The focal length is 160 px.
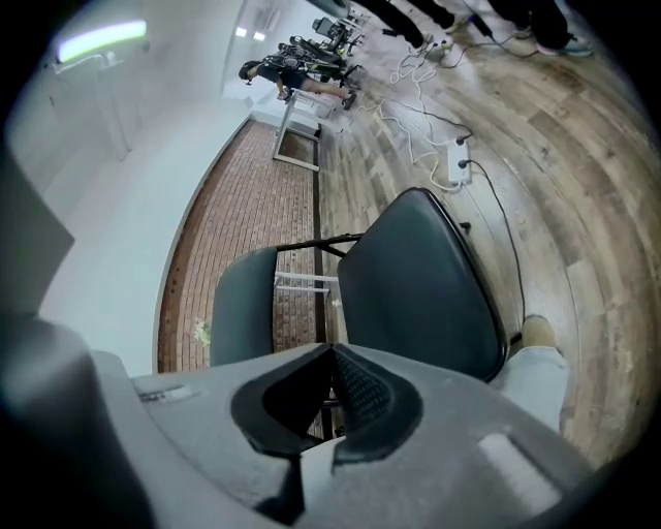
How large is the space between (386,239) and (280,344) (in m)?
1.249

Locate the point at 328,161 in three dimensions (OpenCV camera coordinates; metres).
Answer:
(-0.053, -1.427, 1.918)

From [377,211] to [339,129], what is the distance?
1.623 metres

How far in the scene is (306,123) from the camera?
2.472 metres

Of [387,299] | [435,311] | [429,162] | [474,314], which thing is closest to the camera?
[474,314]

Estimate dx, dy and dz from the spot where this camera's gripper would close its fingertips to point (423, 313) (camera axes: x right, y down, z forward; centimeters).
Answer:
(16.3, 3.0, 13.3)

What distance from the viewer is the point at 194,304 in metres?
0.985

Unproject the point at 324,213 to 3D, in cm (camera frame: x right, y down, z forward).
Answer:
(-9.4, -61.6, 179.5)

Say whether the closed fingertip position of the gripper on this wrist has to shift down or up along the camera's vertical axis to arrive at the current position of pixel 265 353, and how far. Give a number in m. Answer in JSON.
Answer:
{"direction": "down", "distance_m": 0.166}

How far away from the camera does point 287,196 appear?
1815mm

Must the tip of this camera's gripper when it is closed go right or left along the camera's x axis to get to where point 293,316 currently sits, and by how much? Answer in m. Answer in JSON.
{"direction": "left", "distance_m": 0.341}

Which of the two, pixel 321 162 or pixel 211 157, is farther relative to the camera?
pixel 321 162

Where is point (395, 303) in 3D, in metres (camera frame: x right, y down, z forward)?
(0.127, 0.078, 0.302)

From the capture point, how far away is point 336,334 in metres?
1.248

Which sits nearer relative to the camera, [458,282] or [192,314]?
[458,282]

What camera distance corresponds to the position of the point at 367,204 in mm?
1079

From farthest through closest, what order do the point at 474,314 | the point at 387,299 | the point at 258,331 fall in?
the point at 258,331, the point at 387,299, the point at 474,314

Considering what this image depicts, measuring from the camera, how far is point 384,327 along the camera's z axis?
1.050 feet

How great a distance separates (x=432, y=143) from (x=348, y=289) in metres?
0.863

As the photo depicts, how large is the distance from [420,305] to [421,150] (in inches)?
34.55

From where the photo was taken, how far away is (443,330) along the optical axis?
0.203 meters

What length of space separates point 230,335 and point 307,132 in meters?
3.642

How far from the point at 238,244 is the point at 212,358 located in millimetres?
1251

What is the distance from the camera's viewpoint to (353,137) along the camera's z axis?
1.371m

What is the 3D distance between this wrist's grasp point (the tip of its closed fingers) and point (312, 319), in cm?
139.0

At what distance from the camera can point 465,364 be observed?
160 mm

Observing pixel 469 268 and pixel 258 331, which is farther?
pixel 258 331
